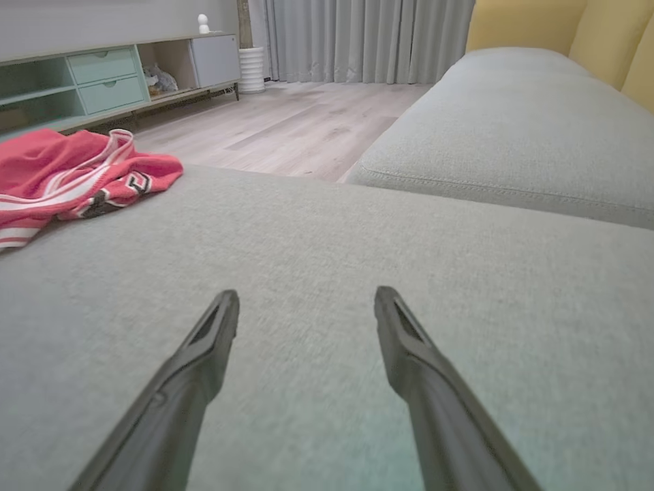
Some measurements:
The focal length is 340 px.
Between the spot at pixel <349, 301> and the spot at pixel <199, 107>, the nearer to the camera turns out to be the spot at pixel <349, 301>.
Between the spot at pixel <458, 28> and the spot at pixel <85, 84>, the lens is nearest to the spot at pixel <85, 84>.
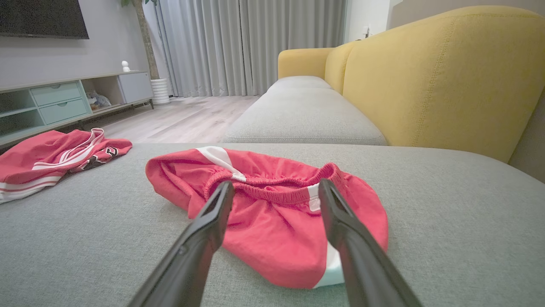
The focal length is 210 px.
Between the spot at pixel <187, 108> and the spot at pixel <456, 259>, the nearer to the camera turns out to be the spot at pixel <456, 259>.
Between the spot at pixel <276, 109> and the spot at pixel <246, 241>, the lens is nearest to the spot at pixel <246, 241>.
